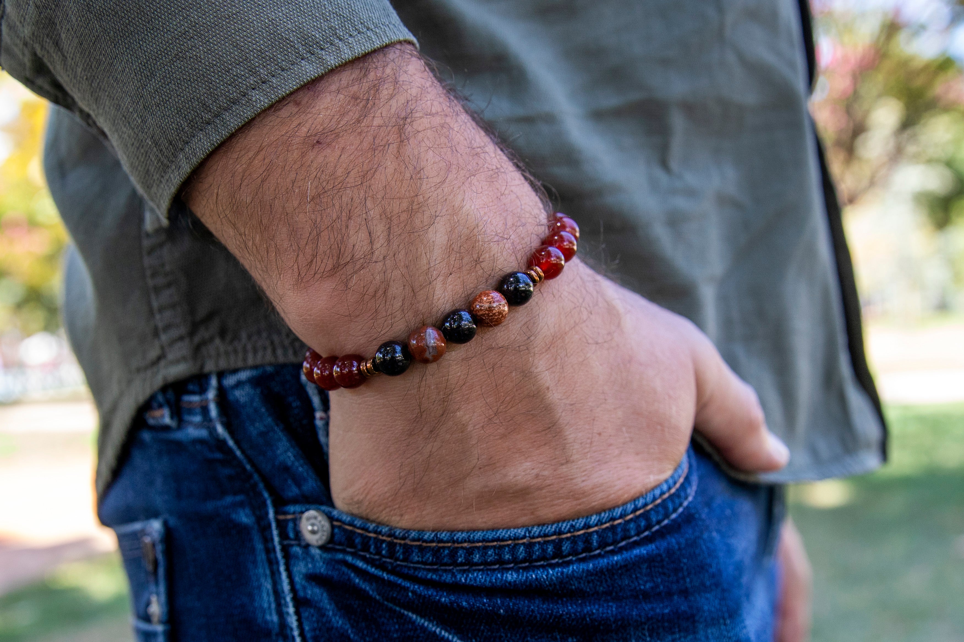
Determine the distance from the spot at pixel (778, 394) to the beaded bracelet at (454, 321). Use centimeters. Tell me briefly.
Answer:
15.8 centimeters
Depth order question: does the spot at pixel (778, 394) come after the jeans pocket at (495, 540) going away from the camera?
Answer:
Yes
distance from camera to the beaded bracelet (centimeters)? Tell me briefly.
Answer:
Estimated at 21.4 centimeters.
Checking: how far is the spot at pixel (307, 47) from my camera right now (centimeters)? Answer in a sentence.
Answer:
Its depth is about 20.7 centimeters.
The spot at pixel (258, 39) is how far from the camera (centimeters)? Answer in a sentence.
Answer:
Its depth is about 20.6 centimeters.
